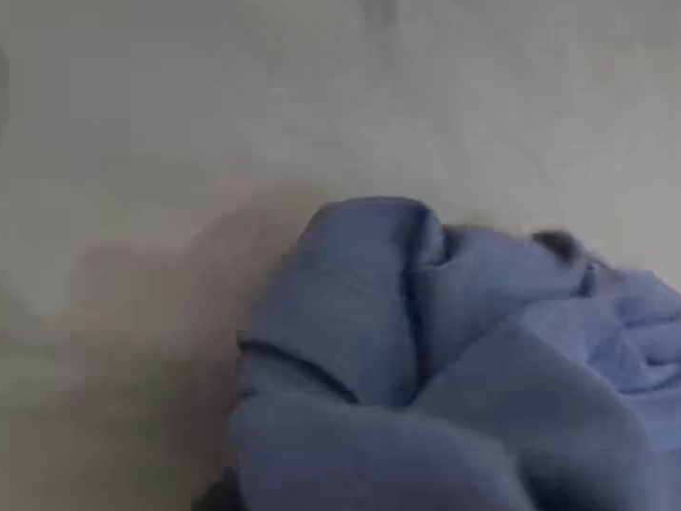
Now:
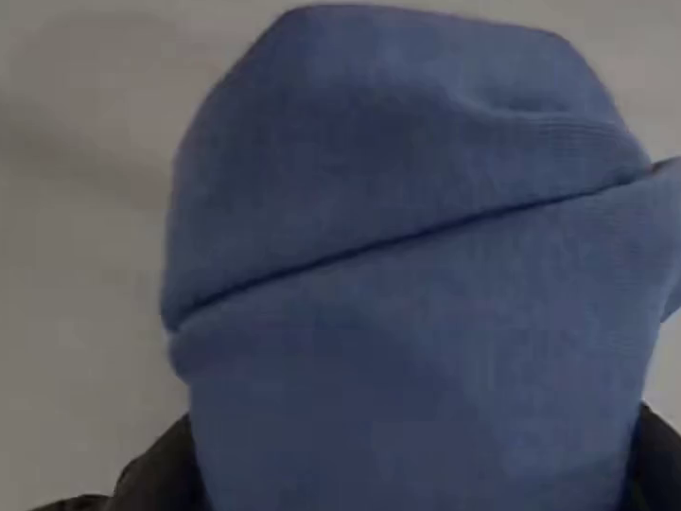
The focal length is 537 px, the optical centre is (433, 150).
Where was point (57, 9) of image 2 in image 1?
out of view
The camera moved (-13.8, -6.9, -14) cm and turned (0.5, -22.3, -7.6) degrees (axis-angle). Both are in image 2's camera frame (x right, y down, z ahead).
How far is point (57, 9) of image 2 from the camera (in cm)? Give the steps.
Same point in image 1: out of view, so can't triangulate
Depth by eye ≈ 14.5 cm
